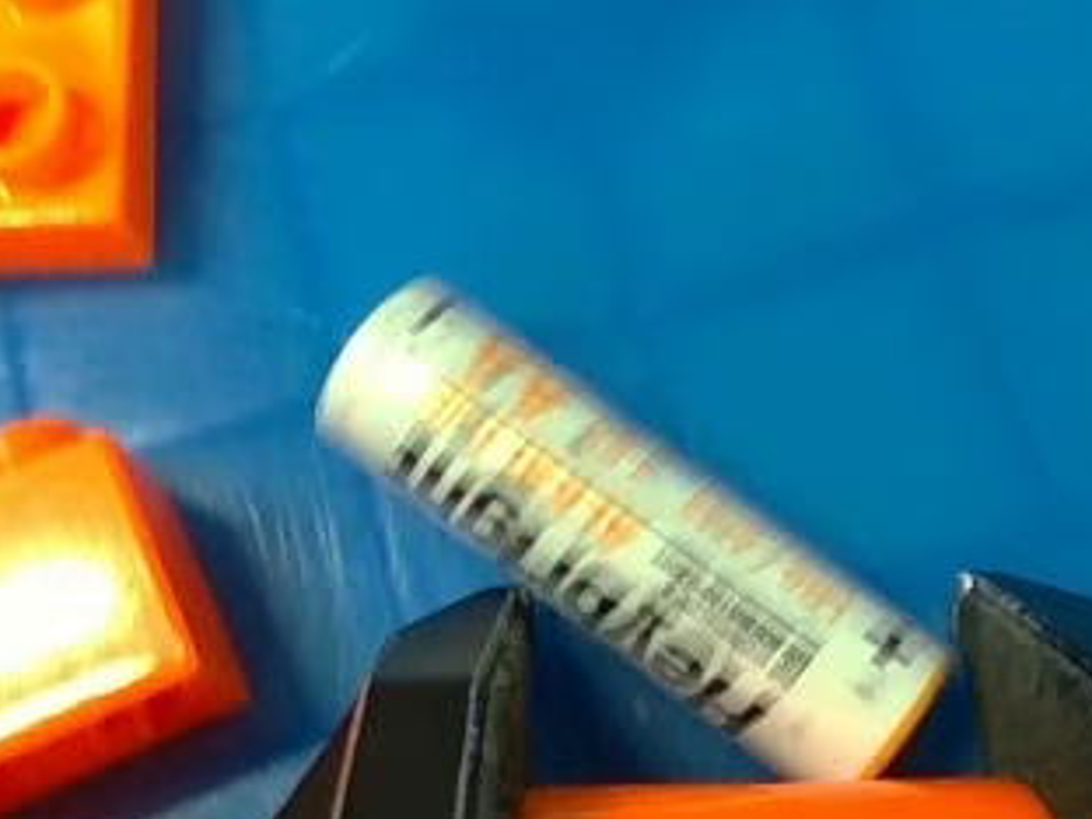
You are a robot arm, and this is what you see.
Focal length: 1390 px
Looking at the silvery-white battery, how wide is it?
0.014 m
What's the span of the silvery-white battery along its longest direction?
0.047 m
